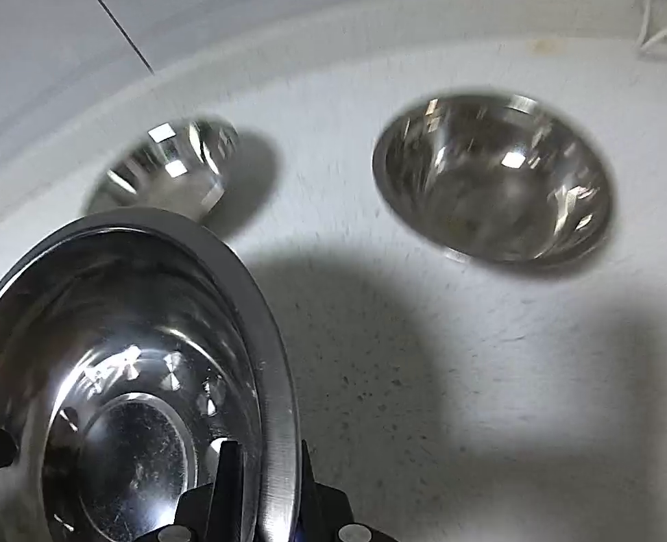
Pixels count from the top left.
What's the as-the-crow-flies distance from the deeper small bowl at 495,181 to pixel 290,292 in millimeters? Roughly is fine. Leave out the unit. 126
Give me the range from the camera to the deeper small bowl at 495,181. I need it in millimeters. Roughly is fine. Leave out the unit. 214
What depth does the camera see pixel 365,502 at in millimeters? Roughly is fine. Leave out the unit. 152
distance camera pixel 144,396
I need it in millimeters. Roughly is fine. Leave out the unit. 149
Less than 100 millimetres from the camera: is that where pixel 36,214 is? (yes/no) No.
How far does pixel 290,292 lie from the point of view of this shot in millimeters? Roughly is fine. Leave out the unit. 212
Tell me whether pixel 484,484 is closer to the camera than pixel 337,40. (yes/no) Yes.
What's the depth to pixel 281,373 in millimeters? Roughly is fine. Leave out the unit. 91
